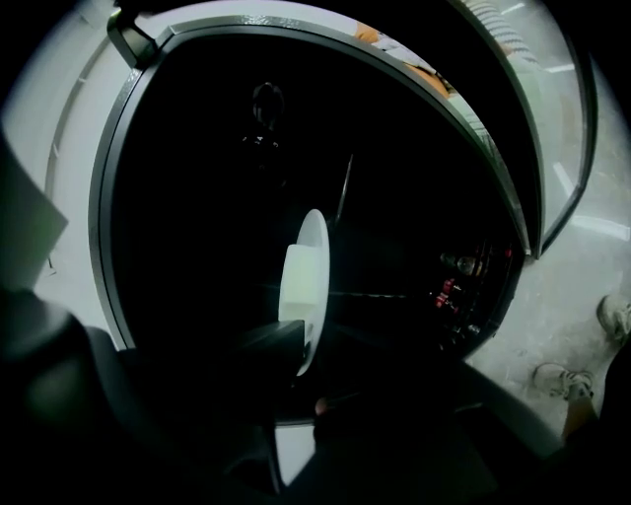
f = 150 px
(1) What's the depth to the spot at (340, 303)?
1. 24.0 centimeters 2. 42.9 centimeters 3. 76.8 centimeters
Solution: 2. 42.9 centimeters
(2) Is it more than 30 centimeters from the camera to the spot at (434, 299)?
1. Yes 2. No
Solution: 1. Yes
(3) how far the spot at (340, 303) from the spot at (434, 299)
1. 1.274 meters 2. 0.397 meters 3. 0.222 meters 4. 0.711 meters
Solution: 2. 0.397 meters
